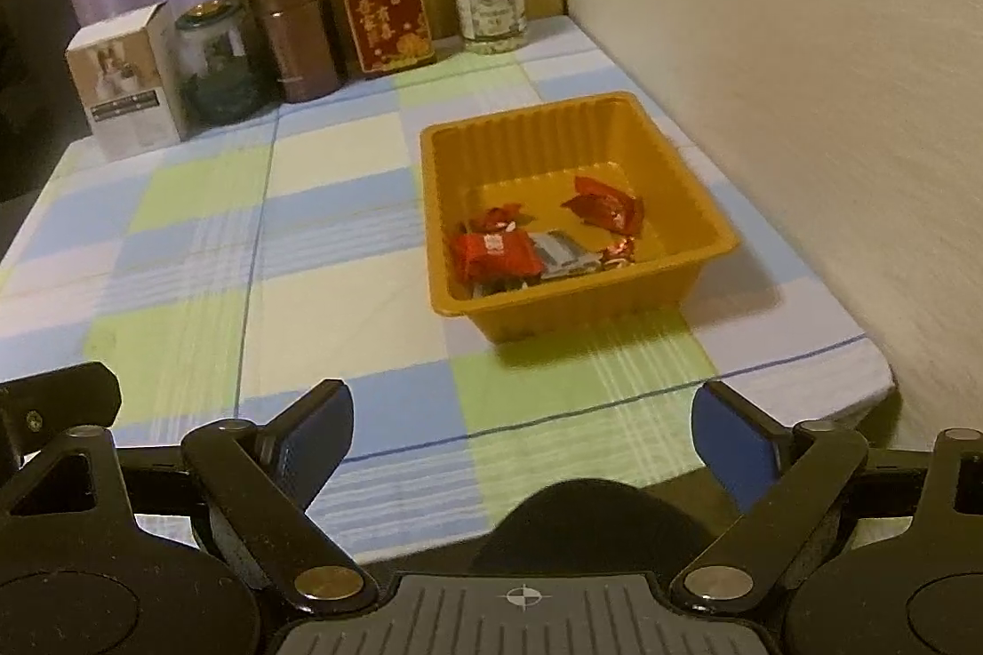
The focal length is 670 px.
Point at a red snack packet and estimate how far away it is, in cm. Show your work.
Location: (601, 204)
Opposite edges: (576, 194), (641, 224)
Apparent size = sqrt((641 - 576)^2 + (224 - 194)^2) = 72 px
True size ≈ 6.3 cm
Depth = focal length * true size / apparent size = 670 * 6.3 / 72 = 58.6 cm
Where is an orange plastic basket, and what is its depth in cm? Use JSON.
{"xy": [526, 156], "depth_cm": 65.9}
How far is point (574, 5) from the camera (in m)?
0.992
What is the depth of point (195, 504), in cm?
8.0
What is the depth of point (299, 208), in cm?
68.4
